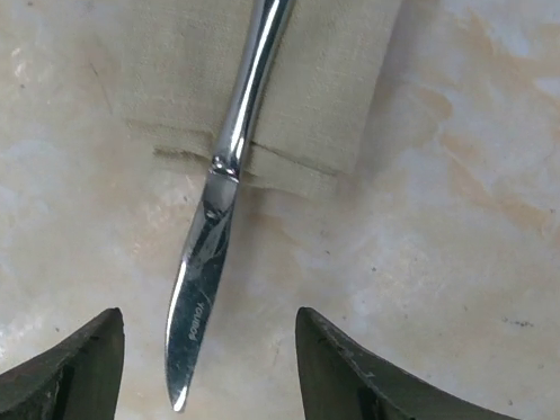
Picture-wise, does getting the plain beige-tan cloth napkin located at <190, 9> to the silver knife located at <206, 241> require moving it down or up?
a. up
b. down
b.
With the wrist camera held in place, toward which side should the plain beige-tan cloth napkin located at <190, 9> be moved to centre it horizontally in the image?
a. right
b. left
a.
